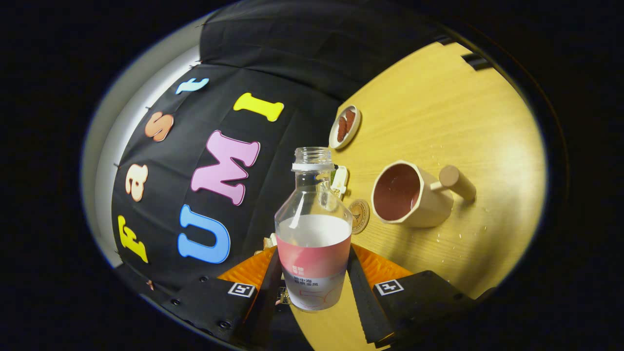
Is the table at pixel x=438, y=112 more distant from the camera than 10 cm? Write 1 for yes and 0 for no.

1

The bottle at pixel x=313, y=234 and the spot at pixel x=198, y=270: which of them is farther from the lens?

spot at pixel x=198, y=270

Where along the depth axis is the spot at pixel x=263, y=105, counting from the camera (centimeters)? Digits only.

78.3

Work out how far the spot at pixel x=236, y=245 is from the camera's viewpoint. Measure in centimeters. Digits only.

59.9

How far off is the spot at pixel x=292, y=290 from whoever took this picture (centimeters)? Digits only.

11.1

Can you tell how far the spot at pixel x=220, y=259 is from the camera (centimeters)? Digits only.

55.4

